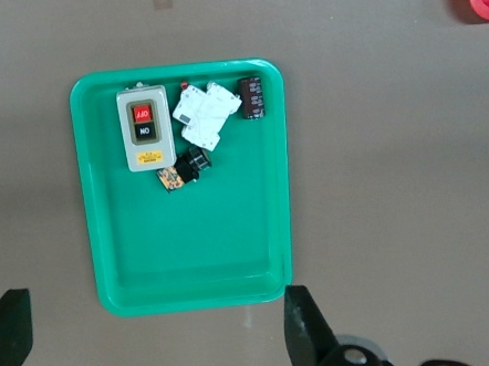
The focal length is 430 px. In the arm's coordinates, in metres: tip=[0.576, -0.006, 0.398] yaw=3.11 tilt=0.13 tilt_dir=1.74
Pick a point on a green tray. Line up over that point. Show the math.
Green tray: pixel (204, 244)
Going straight down, the gripper lands at: (170, 121)
Offset right in the picture ≈ 0.041 m
Offset up in the picture ≈ -0.183 m
Picture right, in the arm's axes = (cos(yaw), sin(yaw)) = (cos(3.11), sin(3.11)) = (-1.000, 0.032)
Picture up, in the arm's axes = (-sin(yaw), cos(yaw)) = (-0.032, -1.000)
Move = offset right * picture right + offset up * picture up = 0.041 * (-1.000, 0.032) + (-0.183) * (-0.032, -1.000) = (-0.035, 0.184) m
Target = tip + move = (0.576, -0.006) + (-0.035, 0.184) = (0.541, 0.178) m
Distance to move = sqrt((-0.035)^2 + 0.184^2) = 0.187 m
Lined up already (within 0.02 m)? 0.187 >= 0.02, so no
